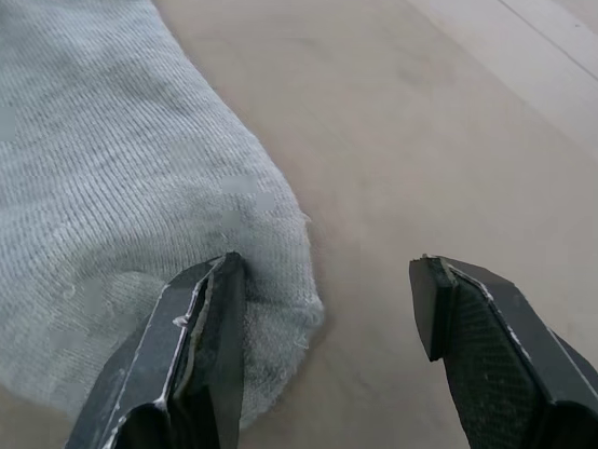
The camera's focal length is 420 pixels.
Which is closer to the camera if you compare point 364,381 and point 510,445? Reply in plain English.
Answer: Point 510,445, by the look of it.
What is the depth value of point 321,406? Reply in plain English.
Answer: Close to 8.8 centimeters.
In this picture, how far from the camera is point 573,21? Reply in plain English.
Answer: 15.9 centimeters from the camera.
